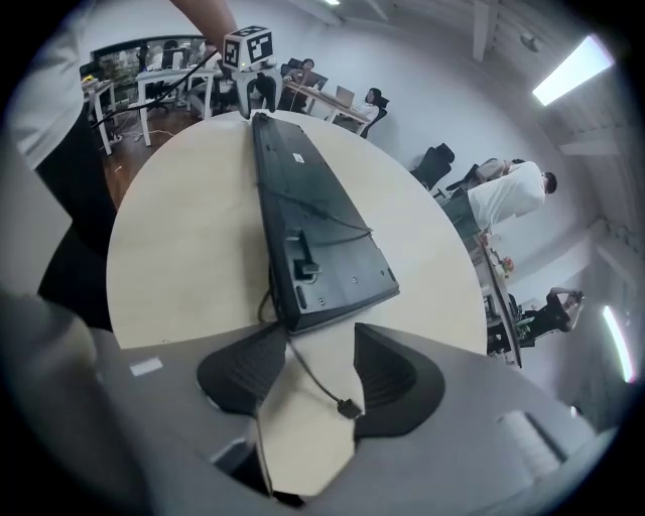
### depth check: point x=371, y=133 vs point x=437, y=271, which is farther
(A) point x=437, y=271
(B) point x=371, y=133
B

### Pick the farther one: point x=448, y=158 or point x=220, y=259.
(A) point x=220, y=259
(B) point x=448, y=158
B

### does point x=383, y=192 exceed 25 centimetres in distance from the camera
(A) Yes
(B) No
A

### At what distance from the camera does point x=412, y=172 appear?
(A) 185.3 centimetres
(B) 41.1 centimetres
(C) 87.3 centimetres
A

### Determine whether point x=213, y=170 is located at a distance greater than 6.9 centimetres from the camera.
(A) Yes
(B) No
A

